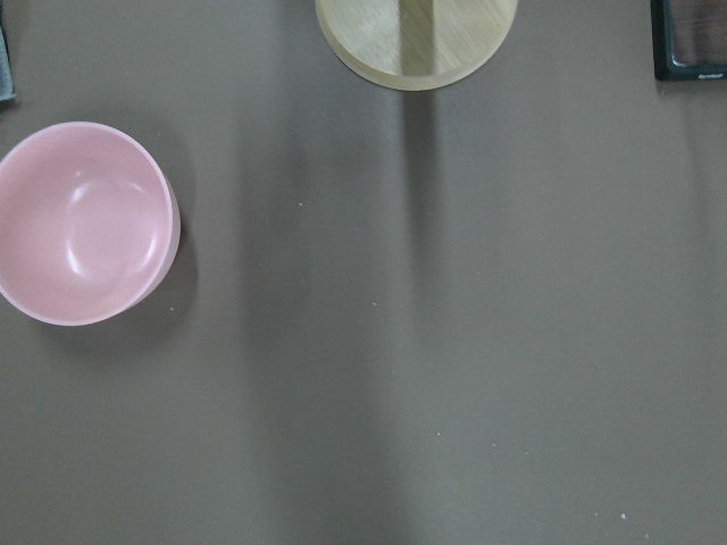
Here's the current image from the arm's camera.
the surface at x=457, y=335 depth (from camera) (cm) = 37.9
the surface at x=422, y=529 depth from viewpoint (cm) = 37.3
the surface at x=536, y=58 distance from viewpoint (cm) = 38.7
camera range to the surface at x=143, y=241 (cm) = 39.8
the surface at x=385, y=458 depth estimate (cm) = 37.8
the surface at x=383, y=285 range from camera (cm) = 38.5
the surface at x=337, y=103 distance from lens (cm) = 39.6
